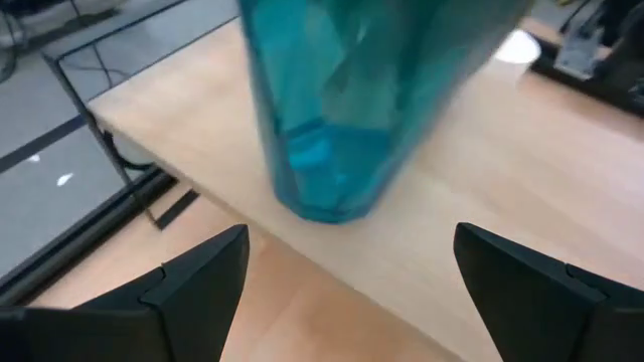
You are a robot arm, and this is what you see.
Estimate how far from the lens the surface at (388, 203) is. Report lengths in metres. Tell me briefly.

Maybe 0.165 m.

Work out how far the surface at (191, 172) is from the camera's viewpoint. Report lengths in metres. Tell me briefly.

Depth: 0.165 m.

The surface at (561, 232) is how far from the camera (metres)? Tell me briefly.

Its depth is about 0.166 m.

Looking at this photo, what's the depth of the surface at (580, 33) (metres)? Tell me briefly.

That's 0.519 m.

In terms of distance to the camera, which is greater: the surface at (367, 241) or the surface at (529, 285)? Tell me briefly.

It would be the surface at (367, 241).

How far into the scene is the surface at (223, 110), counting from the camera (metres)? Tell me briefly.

The depth is 0.193 m.

